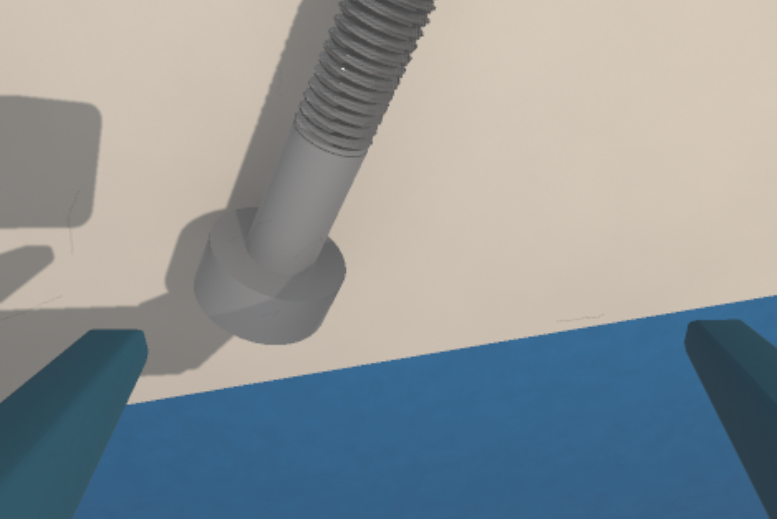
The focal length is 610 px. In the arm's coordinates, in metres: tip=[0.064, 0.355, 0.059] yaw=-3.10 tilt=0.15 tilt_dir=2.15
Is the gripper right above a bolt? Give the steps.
Bolt: at (332, 131)
Spot straight below the gripper: (385, 72)
Offset right in the picture: about -0.013 m
Offset up in the picture: about -0.002 m
Picture right, in the arm's axes = (cos(yaw), sin(yaw)) = (cos(-3.10), sin(-3.10)) = (-0.999, -0.042)
Picture up, in the arm's axes = (-sin(yaw), cos(yaw)) = (0.042, -0.999)
Move = offset right * picture right + offset up * picture up = -0.013 * (-0.999, -0.042) + (-0.002) * (0.042, -0.999) = (0.013, 0.003) m
Target = tip + move = (0.064, 0.355) + (0.013, 0.003) = (0.077, 0.358) m
Length of the move = sqrt(0.013^2 + 0.003^2) = 0.013 m
Lined up (within 0.02 m)? 0.013 < 0.02, so yes
